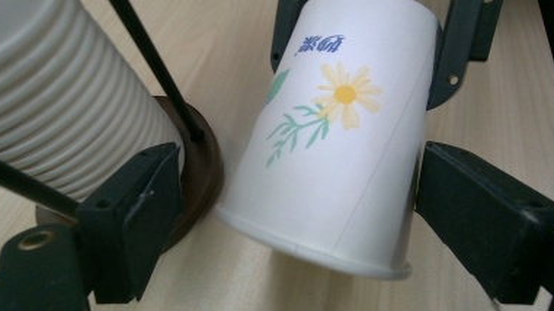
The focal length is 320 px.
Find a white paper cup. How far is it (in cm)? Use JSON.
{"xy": [317, 201], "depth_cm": 8.0}
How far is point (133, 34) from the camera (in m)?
0.12
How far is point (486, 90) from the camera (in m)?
0.19
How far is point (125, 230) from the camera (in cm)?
6.4
